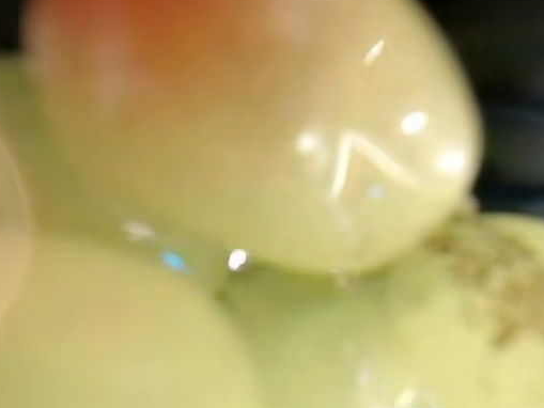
Question: Using depth, how far is the spot at pixel 537,309 from the spot at pixel 350,182, in inches? Reply in plain English.
Answer: The spot at pixel 537,309 and the spot at pixel 350,182 are 2.7 inches apart.

Question: distance camera the spot at pixel 350,182
Report lengths in inches. Reply in plain English.
Answer: The spot at pixel 350,182 lies at roughly 4.0 inches from the camera.

Question: what is distance of the spot at pixel 537,309 to the camera
Report lengths in inches. Reply in plain English.
Answer: Measured from the camera, the spot at pixel 537,309 is 3.7 inches away.

Question: Q: distance between the spot at pixel 249,66 and the spot at pixel 350,220, in inches? Reply in plain English.
Answer: The distance from the spot at pixel 249,66 to the spot at pixel 350,220 is 2.1 inches.

